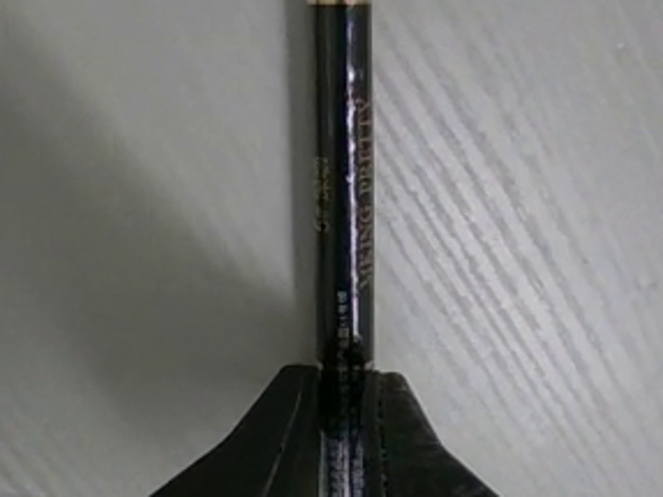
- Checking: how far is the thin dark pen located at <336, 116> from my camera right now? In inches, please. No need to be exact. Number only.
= 5
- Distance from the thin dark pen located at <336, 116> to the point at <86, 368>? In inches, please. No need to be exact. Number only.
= 2
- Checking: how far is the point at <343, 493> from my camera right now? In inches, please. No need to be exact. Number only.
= 6
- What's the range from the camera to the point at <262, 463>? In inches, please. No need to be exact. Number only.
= 4
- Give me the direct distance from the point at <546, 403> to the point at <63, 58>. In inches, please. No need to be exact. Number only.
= 4
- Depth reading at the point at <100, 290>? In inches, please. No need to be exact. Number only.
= 6
